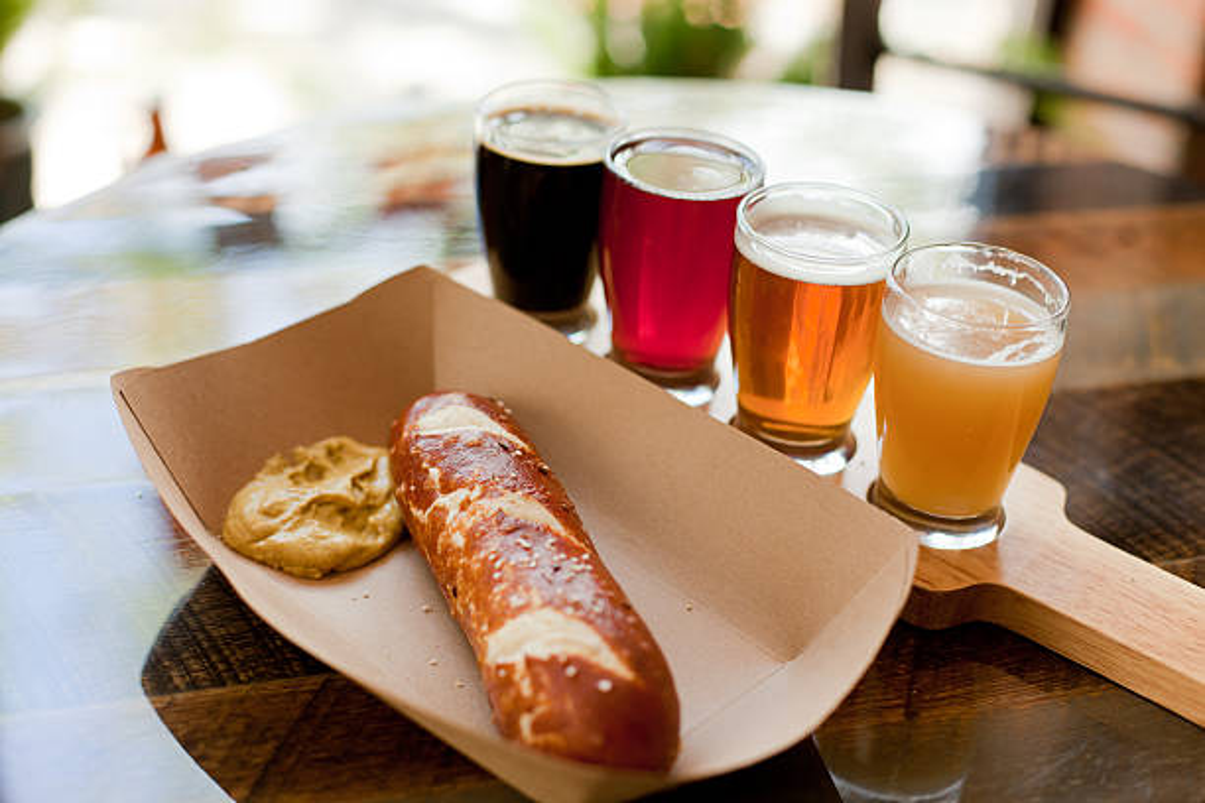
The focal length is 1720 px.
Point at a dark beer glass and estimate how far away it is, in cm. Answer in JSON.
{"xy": [542, 193], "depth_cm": 62.7}
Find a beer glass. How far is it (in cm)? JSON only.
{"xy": [961, 384], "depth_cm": 52.8}
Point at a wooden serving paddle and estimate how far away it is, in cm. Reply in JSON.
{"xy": [1074, 599], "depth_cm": 53.5}
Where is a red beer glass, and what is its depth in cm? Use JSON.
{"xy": [672, 250], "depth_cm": 60.0}
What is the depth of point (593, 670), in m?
0.46
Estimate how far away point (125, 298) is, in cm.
68.0
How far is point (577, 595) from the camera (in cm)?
48.3
